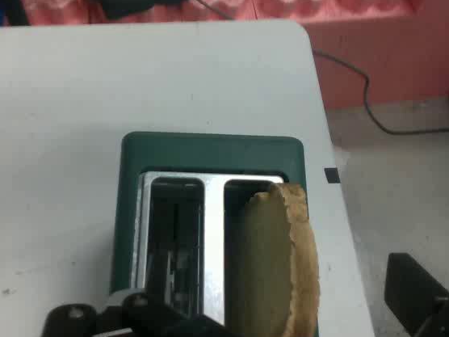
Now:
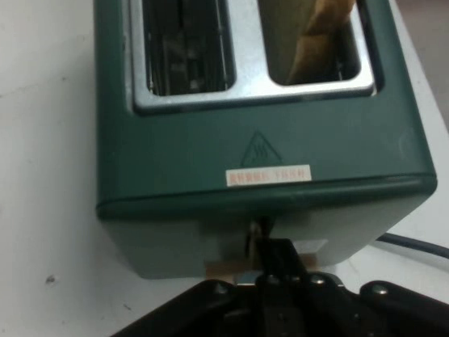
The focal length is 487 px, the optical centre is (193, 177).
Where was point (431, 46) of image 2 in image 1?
[403, 184]
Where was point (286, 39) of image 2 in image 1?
[244, 332]
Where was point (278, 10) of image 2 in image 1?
[242, 302]
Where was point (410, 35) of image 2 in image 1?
[385, 171]
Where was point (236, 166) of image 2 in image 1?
out of view
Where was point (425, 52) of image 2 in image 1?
[397, 189]
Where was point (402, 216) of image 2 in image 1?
out of view
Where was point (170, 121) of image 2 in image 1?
out of view
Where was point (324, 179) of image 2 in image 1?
out of view
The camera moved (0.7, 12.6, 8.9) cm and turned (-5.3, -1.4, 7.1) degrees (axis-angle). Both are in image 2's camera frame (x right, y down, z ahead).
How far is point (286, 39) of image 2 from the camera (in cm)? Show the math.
Match in image 1: (244, 332)
Lens distortion: small
With the camera's turn undone = (244, 332) rotated by (5.3, 1.4, -7.1) degrees = (270, 276)
Disparity in y = 276 - 39 = 237 px
Pixels from centre = 276 - 177 = 99 px
Depth = (focal length * move down - pixels from centre * move ahead) / disparity = (487 * 12.6 - 99 * 8.9) / 237 = (6136.2 - 881.1) / 237 = 5255.1 / 237 = 22.2 cm
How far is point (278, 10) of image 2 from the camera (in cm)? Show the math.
Match in image 1: (242, 302)
Lens distortion: small
With the camera's turn undone = (242, 302) rotated by (5.3, 1.4, -7.1) degrees = (265, 248)
Disparity in y = 248 - 10 = 238 px
Pixels from centre = 248 - 177 = 71 px
Depth = (focal length * move down - pixels from centre * move ahead) / disparity = (487 * 12.6 - 71 * 8.9) / 238 = (6136.2 - 631.9) / 238 = 5504.3 / 238 = 23.1 cm
